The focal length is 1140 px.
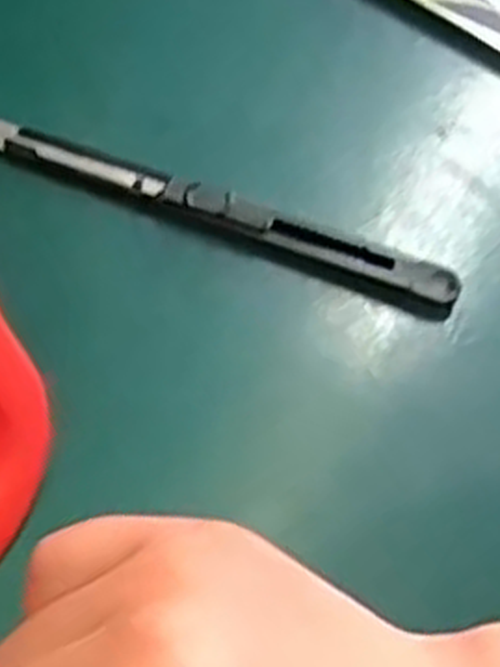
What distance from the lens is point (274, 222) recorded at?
32.8 centimetres

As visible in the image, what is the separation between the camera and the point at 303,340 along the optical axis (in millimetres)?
323

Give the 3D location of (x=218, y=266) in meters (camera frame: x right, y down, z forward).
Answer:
(-0.009, -0.019, 0.324)

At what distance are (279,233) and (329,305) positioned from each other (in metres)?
0.025

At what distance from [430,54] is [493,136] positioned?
3.5 centimetres

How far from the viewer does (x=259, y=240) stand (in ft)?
1.069

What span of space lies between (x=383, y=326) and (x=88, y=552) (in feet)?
0.423

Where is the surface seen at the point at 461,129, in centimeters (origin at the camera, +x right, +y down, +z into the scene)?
(6.4, -6.2, 35.8)

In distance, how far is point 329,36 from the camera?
370mm

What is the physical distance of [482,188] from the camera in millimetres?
345

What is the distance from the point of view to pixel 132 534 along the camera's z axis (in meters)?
0.225

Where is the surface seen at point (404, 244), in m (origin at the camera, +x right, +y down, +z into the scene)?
(0.044, -0.025, 0.332)

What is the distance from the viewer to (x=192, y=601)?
0.197m

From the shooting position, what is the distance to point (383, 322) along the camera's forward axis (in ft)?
1.056

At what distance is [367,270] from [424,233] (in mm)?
24

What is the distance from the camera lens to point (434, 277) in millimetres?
321
